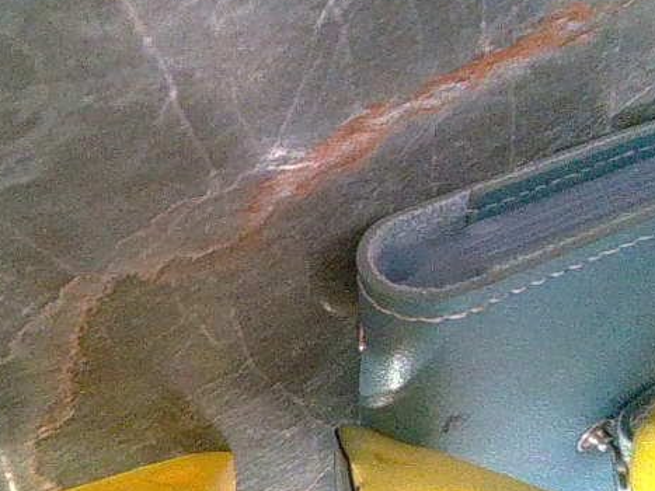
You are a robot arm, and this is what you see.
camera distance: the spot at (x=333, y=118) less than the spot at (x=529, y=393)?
Yes
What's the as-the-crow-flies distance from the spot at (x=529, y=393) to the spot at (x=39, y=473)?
3 inches
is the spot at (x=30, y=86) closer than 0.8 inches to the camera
No
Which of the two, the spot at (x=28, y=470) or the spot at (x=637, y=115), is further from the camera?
The spot at (x=637, y=115)
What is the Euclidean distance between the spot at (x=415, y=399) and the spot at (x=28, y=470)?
2 inches
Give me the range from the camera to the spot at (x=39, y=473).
3 inches
